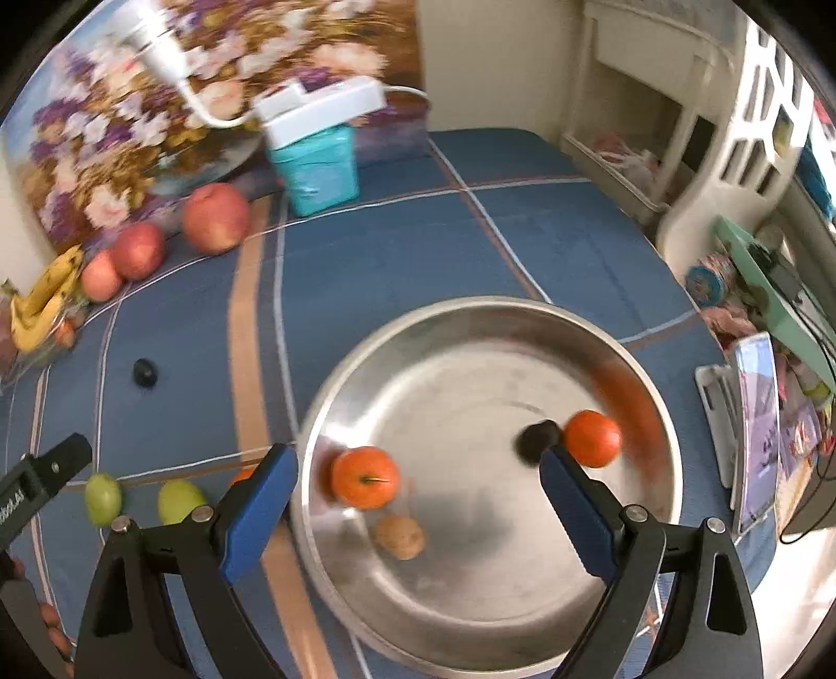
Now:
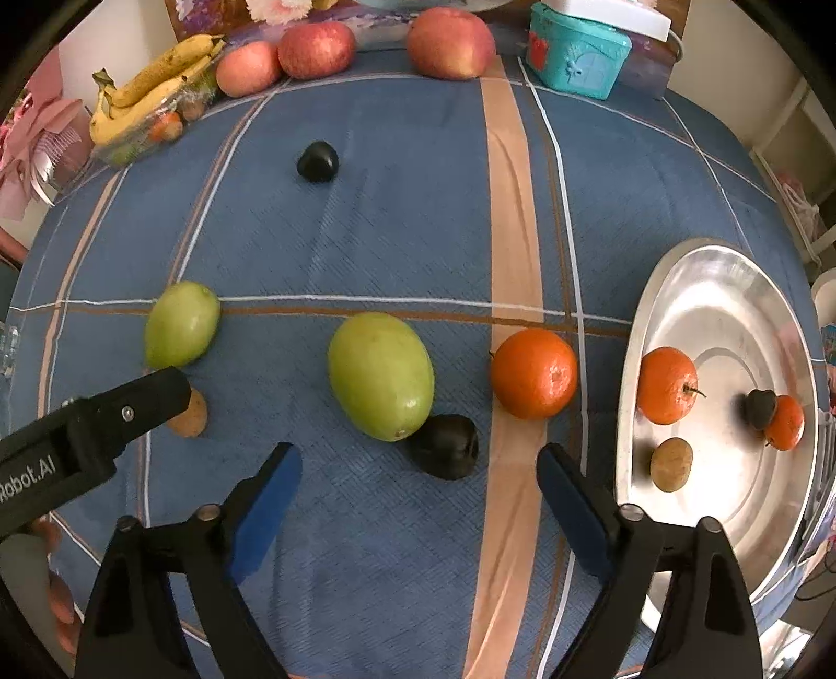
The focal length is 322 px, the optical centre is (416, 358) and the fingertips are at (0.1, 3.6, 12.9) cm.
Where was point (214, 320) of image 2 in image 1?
[118, 492]
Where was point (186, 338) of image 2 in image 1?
[106, 505]
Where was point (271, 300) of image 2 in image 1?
[140, 476]
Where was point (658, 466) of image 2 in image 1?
[385, 540]
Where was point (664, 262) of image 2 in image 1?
[328, 380]
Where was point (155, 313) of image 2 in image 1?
[87, 492]
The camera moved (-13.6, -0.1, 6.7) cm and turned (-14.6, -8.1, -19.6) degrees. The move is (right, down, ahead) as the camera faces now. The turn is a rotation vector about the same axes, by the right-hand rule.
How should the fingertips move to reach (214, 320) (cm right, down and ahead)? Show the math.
Same point in image 1: (118, 492)
Lens distortion: too large to triangulate
Estimated depth ≈ 14.0 cm
Right of the camera ≈ -10.3 cm
Down from the camera ≈ -1.9 cm
From the fingertips = (right, down, depth) − fingertips = (-10.3, -1.9, 14.0) − (0.1, 3.6, 12.9) = (-10.4, -5.5, 1.1) cm
Between the fingers? no
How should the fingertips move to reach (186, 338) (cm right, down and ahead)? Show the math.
Same point in image 1: (106, 505)
Lens distortion: too large to triangulate
Estimated depth ≈ 12.8 cm
Right of the camera ≈ -11.3 cm
Down from the camera ≈ -1.0 cm
From the fingertips = (right, down, depth) − fingertips = (-11.3, -1.0, 12.8) − (0.1, 3.6, 12.9) = (-11.4, -4.6, -0.1) cm
Between the fingers? no
